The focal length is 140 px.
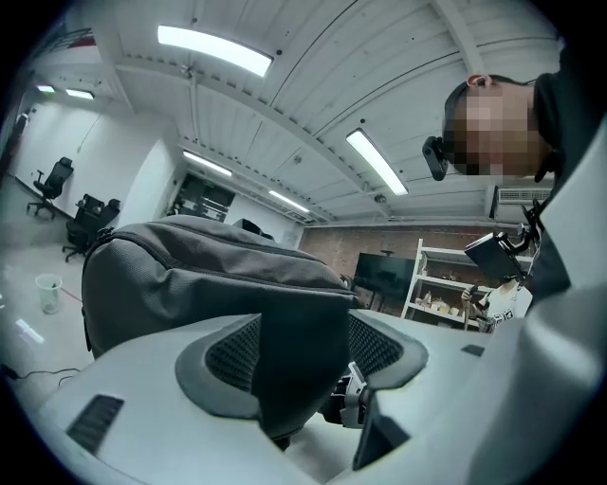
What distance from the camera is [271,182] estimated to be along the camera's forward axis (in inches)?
145.46

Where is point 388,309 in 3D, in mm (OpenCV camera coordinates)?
(1640, 1309, 2450)

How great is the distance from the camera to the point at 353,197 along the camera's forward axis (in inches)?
125.77

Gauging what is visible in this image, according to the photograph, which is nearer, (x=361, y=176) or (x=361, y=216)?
(x=361, y=176)

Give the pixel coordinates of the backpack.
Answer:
[190,264]

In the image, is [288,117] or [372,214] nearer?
[288,117]

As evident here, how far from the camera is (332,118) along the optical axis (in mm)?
1490

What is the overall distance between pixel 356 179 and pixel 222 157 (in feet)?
10.460

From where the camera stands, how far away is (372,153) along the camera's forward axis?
141.6cm

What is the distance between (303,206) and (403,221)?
2.634 metres

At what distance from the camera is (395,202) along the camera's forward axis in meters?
2.755

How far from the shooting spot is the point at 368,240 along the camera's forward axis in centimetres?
352.4

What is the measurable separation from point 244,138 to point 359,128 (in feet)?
7.199

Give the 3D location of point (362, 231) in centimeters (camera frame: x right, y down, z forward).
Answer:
(158.0, -31.3, 376.0)

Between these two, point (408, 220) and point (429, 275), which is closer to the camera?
point (429, 275)

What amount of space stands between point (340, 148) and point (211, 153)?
3079 mm

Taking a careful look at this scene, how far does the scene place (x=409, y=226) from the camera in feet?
9.057

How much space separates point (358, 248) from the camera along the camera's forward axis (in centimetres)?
370.8
